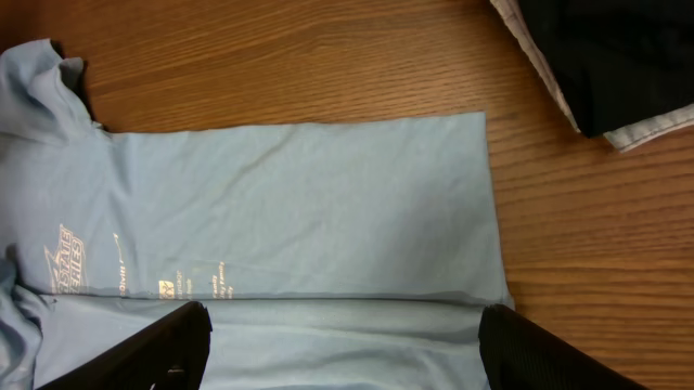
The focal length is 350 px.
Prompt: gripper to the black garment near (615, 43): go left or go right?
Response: Right

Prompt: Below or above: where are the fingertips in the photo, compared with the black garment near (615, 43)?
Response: Below

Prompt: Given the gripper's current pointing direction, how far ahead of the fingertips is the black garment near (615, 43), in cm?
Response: ~10.1cm

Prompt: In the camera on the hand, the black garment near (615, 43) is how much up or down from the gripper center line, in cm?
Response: Up: 6.7cm

